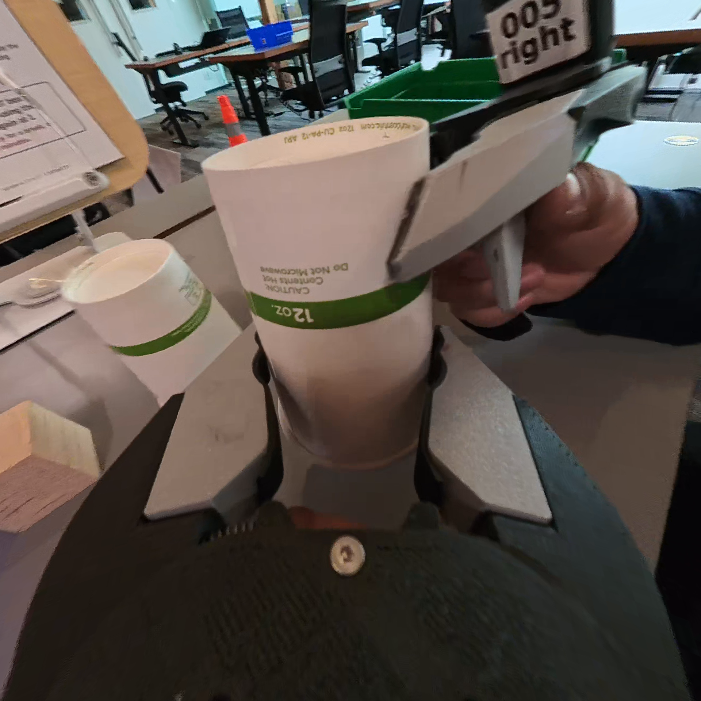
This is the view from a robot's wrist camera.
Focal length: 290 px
What is the distance between the camera and the stand at column 49, row 114? A rough figure will do. Use a full sentence.
From the lens, the stand at column 49, row 114 is about 11 in away.
Compared with the green bin at column 425, row 91, is the grey table at column 569, row 379 closer to the camera? Return a boolean.
True
hey which is further back, pixel column 585, row 571 or pixel column 259, row 254
Use a full sentence.
Of the two, pixel column 585, row 571 and pixel column 259, row 254, the farther is pixel column 259, row 254.
